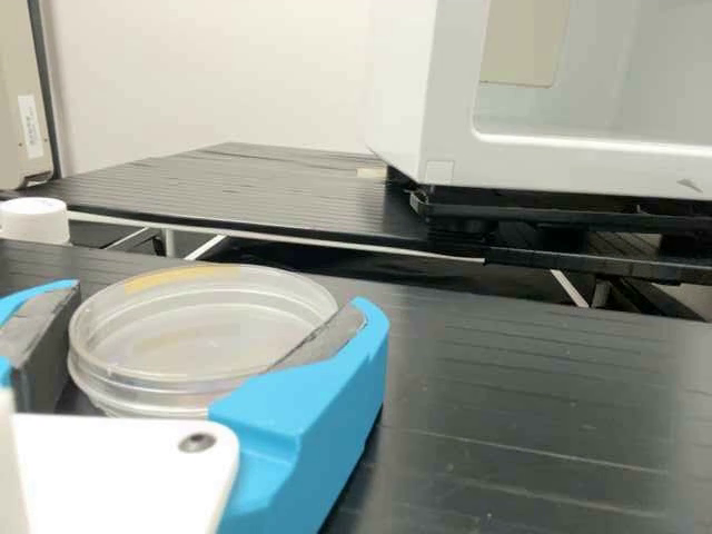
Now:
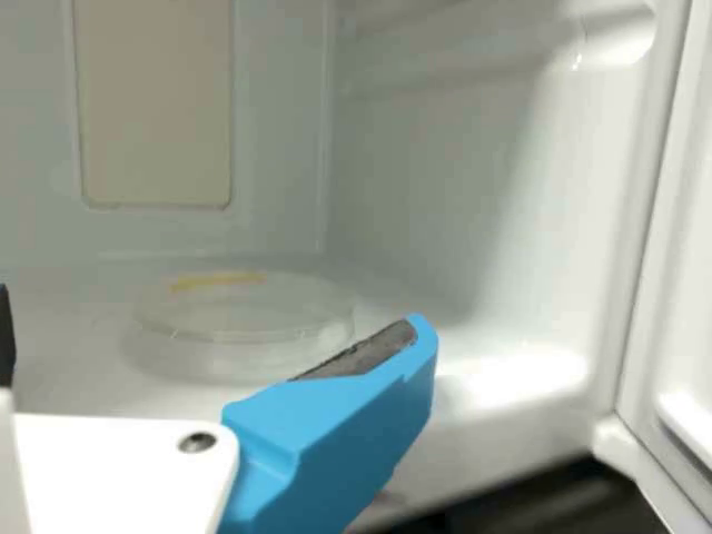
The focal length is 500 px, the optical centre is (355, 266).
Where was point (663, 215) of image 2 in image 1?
out of view
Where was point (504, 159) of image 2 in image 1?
out of view
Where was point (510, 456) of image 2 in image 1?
out of view
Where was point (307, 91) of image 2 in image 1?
out of view
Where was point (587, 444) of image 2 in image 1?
out of view
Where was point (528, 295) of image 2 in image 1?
out of view
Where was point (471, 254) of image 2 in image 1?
out of view
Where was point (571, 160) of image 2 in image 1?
out of view
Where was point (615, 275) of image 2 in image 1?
out of view
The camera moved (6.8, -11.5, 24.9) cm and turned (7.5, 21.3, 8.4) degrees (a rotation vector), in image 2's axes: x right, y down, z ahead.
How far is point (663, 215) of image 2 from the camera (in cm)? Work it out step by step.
Match in image 1: out of view, so can't triangulate
Depth by eye ≈ 19.1 cm
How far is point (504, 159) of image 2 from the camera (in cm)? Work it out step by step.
Match in image 1: out of view, so can't triangulate
Depth by eye ≈ 25.6 cm
